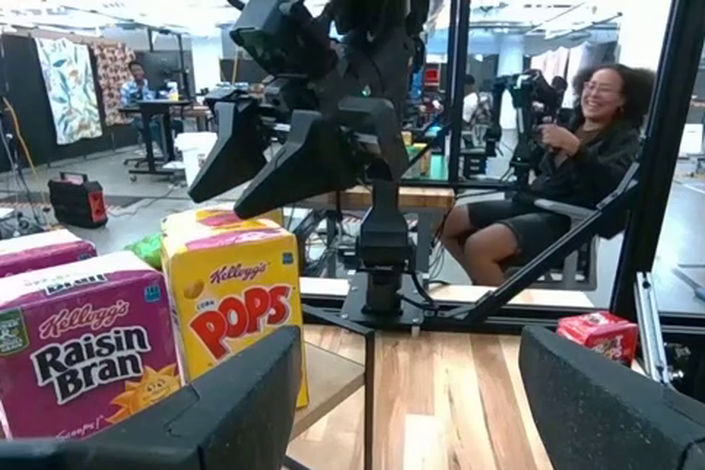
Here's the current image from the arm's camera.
<question>Is the tool tip closer to the yellow box at 229,256 or the red box at 599,330?</question>
<answer>the yellow box</answer>
<question>How far must I push the gripper forward so the fingertips line up with the magenta raisin bran box at 73,318, in millimetres?</question>
<answer>87 mm</answer>
<question>to reach the magenta raisin bran box at 73,318 do the jaws go right? (yes/no)</question>
<answer>no</answer>
